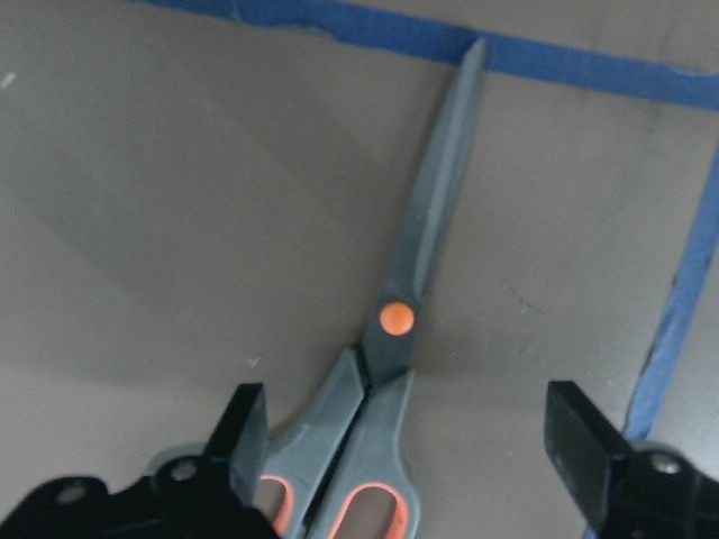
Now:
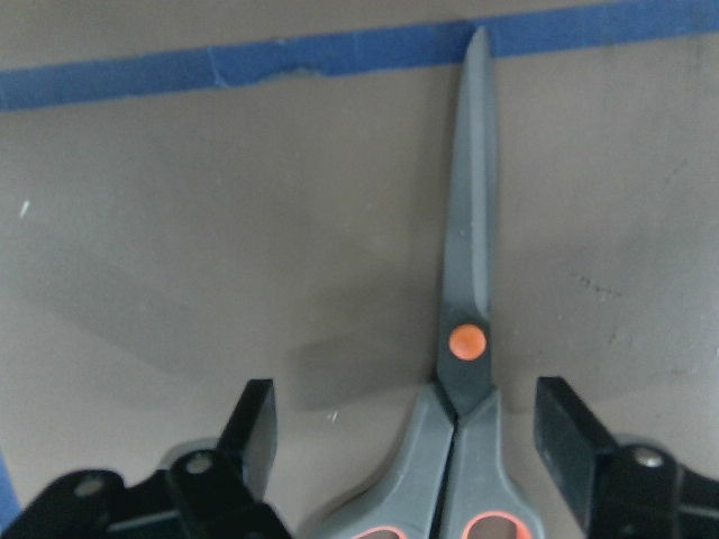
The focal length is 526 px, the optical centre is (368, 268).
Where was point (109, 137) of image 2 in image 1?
[113, 35]
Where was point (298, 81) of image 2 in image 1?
[308, 37]
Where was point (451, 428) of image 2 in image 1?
[361, 395]
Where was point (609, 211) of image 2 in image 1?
[548, 234]
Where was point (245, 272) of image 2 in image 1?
[209, 200]
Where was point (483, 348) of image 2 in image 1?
[409, 328]
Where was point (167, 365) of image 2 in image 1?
[108, 270]
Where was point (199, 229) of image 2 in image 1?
[176, 147]
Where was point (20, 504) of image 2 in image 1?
out of view
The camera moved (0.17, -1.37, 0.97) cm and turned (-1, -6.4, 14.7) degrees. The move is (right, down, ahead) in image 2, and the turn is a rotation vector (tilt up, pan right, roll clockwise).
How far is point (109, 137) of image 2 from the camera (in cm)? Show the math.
Same point in image 1: (113, 35)
Lens distortion: small
Corrected for the turn = (113, 35) rotated by (1, 6.4, -14.7) degrees = (132, 98)
Parallax in y = 98 - 137 = -39 px
Pixels from centre = 98 - 268 = -170 px
Depth = (focal length × move down - pixels from centre × move ahead) / parallax = (526 × (-1.37) - (-170) × 0.97) / (-39) = (-720.62 - (-164.9)) / (-39) = -555.72 / (-39) = 14.2 cm
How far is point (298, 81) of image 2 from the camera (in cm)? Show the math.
Same point in image 1: (308, 37)
Lens distortion: small
Corrected for the turn = (308, 37) rotated by (1, 6.4, -14.7) degrees = (309, 44)
Parallax in y = 44 - 81 = -37 px
Pixels from centre = 44 - 268 = -224 px
Depth = (focal length × move down - pixels from centre × move ahead) / parallax = (526 × (-1.37) - (-224) × 0.97) / (-37) = (-720.62 - (-217.28)) / (-37) = -503.34 / (-37) = 13.6 cm
